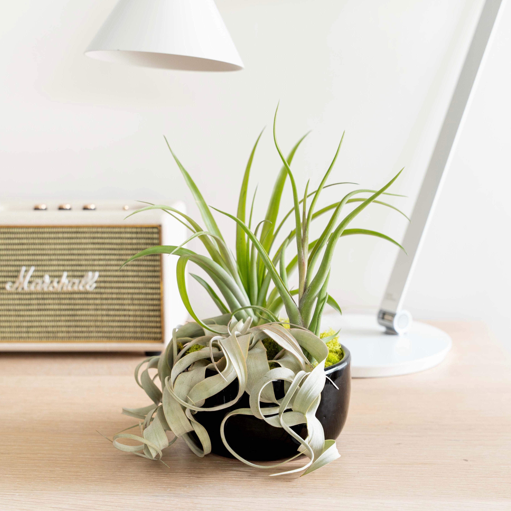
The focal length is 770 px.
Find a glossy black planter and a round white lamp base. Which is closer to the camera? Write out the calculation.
Glossy black planter: at (270, 436), depth ≈ 62.6 cm
Round white lamp base: at (388, 346), depth ≈ 94.6 cm
Compare the depths: 62.6 < 94.6
Answer: glossy black planter
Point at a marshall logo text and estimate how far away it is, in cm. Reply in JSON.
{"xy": [52, 283], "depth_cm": 94.3}
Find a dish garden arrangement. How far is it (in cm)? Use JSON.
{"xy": [250, 342], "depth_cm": 63.6}
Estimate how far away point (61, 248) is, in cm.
93.5
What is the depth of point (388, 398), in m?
0.814
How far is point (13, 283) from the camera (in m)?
0.948
